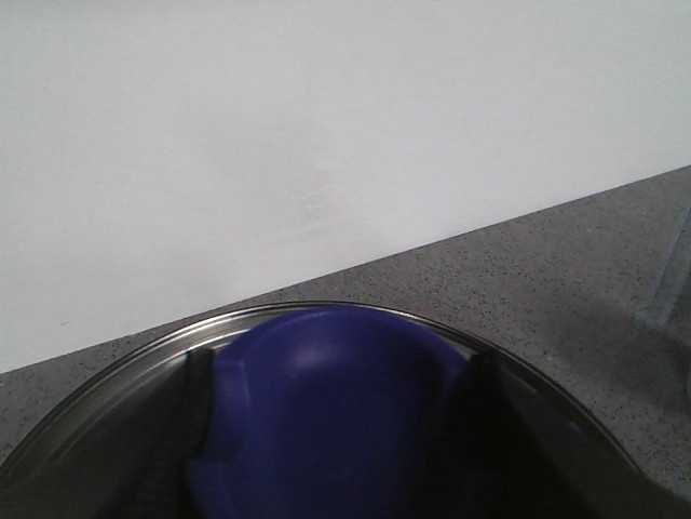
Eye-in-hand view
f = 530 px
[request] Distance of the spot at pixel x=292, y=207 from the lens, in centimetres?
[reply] 40.1 centimetres
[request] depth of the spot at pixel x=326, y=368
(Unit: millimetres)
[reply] 116 millimetres
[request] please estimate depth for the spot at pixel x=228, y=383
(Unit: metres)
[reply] 0.107 metres
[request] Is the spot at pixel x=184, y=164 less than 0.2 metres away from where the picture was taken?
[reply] no
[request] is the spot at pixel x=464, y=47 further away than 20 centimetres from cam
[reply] yes
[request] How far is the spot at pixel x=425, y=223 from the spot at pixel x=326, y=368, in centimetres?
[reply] 37.0 centimetres
